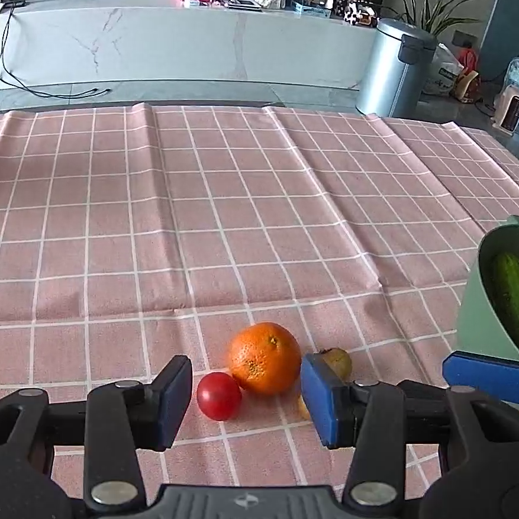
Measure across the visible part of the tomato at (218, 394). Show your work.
True size ≈ 2.8 cm
Edge pixels: (211, 418), (226, 373)
Size in the image = √((226 - 211)² + (418 - 373)²) = 47 px
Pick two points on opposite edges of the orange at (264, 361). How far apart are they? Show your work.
True size ≈ 4.4 cm
Edge pixels: (264, 322), (264, 395)
Size in the image = 395 - 322 = 73 px
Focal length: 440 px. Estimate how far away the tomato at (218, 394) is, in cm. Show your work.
Distance from the camera = focal length · true size / size in the image = 440 · 2.8 / 47 = 26.2 cm
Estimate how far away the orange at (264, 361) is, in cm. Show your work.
Distance from the camera = focal length · true size / size in the image = 440 · 4.4 / 73 = 26.5 cm
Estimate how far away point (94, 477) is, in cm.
6.4
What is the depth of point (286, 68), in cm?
172.3
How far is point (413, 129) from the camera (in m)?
0.630
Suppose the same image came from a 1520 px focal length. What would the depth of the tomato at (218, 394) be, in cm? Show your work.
Distance from the camera = focal length · true size / size in the image = 1520 · 2.8 / 47 = 90.6 cm
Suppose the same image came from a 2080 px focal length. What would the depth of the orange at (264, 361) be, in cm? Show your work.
Distance from the camera = focal length · true size / size in the image = 2080 · 4.4 / 73 = 125.4 cm
